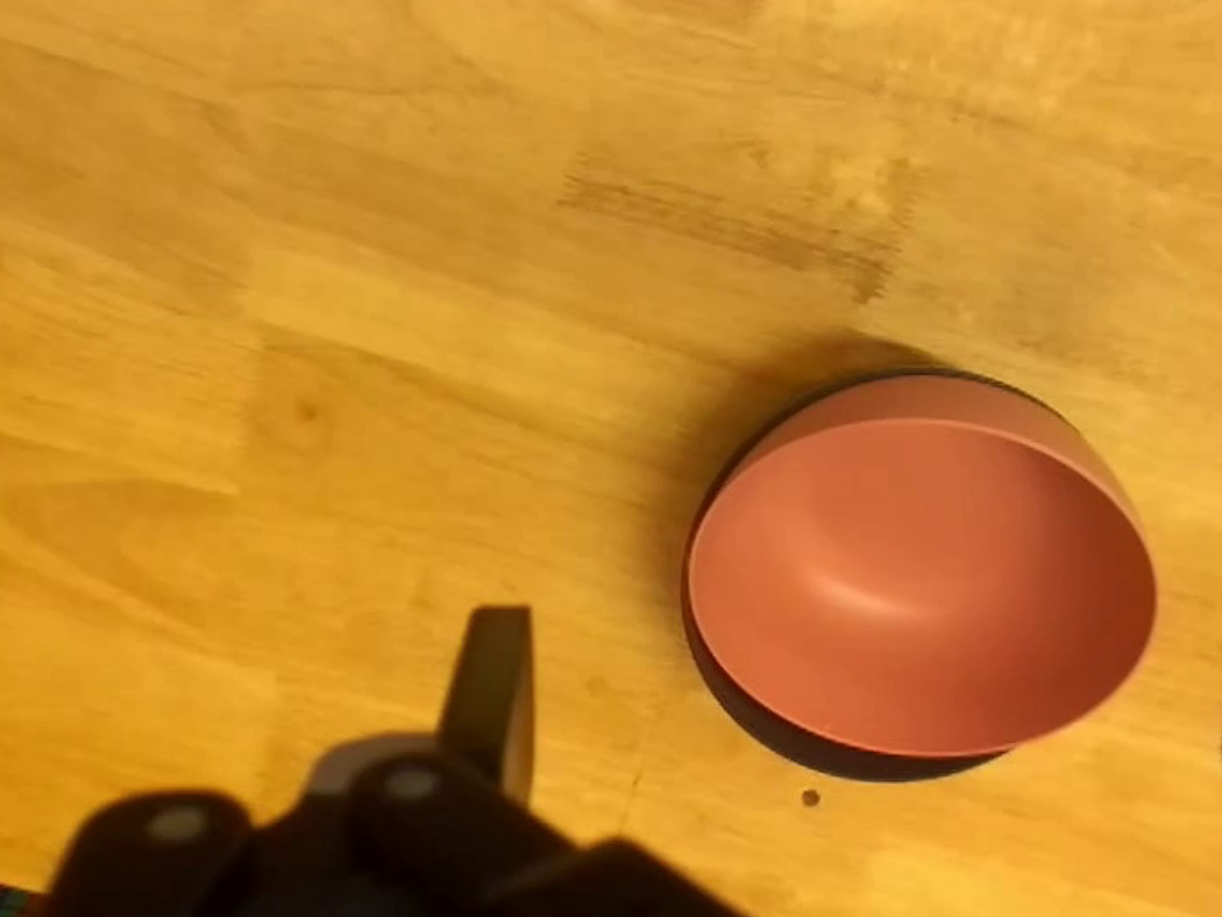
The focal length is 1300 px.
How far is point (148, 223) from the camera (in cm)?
52.6
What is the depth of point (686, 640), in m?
0.54
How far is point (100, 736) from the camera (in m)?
0.60
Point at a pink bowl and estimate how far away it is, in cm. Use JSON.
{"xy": [920, 566], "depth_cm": 56.2}
